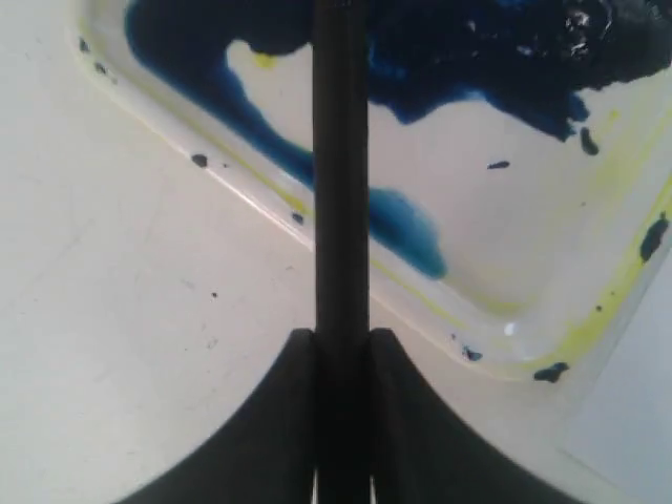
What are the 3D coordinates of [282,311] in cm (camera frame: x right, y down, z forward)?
(-1.6, 2.6, 16.5)

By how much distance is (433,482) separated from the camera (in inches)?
2.47

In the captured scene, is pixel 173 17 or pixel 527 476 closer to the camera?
pixel 527 476

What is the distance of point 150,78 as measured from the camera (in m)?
0.168

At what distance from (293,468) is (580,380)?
0.438 feet

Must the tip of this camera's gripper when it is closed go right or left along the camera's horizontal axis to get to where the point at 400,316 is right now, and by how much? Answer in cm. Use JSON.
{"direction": "right", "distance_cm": 2.0}

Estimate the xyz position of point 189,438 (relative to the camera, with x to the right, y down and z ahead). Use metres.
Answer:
(-0.043, 0.063, 0.156)

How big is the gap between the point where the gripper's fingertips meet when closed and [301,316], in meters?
0.047

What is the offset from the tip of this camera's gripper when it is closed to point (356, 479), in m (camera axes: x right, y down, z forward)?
(0.003, 0.016, -0.020)

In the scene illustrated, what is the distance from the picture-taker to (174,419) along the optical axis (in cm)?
15.7

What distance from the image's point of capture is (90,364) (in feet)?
0.518

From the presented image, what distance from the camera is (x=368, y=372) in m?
0.107

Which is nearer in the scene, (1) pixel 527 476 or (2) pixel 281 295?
(1) pixel 527 476

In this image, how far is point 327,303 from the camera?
0.105 metres

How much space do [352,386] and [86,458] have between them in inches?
3.88

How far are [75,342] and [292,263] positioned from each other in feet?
0.229

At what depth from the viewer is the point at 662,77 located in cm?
18.6

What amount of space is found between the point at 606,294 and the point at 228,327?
0.119 m

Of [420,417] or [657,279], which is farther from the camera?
[657,279]

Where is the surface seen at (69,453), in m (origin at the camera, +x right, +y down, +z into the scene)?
(-0.078, 0.066, 0.153)

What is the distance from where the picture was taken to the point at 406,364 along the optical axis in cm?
9.7

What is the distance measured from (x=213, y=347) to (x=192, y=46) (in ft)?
0.324

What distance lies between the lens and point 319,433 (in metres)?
0.101

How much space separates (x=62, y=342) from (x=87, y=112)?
2.90 inches

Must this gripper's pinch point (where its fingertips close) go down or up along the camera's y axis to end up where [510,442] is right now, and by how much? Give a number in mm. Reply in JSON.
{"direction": "down", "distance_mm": 36}
